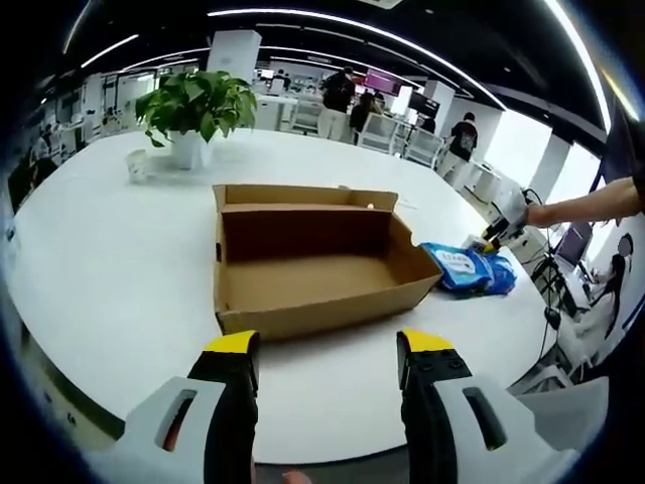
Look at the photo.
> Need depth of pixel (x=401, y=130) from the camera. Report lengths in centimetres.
It's roughly 247.3 centimetres from the lens.
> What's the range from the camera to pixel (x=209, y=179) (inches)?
Maybe 18.9 inches.
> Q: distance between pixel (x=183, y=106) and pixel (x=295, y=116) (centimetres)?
Roughly 282.3 centimetres.
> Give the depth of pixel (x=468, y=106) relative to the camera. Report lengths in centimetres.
About 435.2 centimetres.
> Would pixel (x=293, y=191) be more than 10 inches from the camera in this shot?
Yes
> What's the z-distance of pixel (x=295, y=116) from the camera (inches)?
107.2 inches from the camera.
